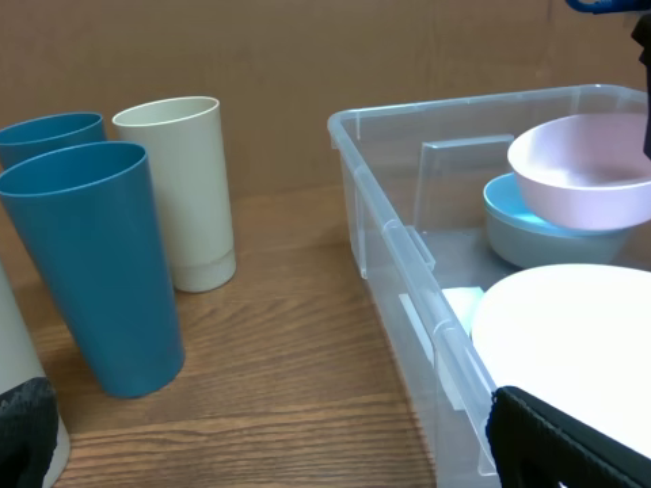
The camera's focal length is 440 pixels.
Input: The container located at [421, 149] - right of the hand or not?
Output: Yes.
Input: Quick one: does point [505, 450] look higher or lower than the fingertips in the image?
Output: Lower.
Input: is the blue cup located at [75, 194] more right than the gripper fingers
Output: No.
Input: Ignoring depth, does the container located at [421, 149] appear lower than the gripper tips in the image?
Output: No.
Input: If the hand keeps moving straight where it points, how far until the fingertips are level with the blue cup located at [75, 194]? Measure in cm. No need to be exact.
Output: Roughly 15cm.
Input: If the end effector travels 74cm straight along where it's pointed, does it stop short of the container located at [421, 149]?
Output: No.
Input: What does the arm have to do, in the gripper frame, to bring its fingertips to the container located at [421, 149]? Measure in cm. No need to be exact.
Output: Right: 14cm; down: 3cm; forward: 36cm.
